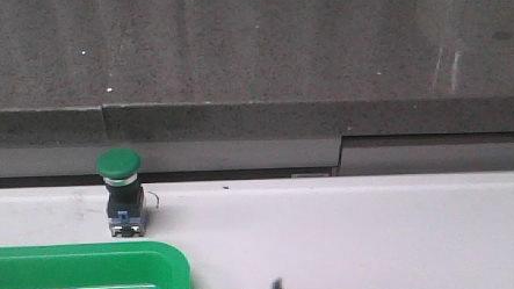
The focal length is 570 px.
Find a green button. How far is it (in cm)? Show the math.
Location: (121, 163)
Edge pixels: (96, 163), (139, 163)
Apparent size = 139 - 96 = 43 px
Physical size ≈ 3.6 cm
Depth = focal length × physical size / apparent size = 570 × 3.6 / 43 = 47.7 cm
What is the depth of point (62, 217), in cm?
53.9
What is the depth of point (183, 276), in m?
0.443
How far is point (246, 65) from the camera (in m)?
0.572
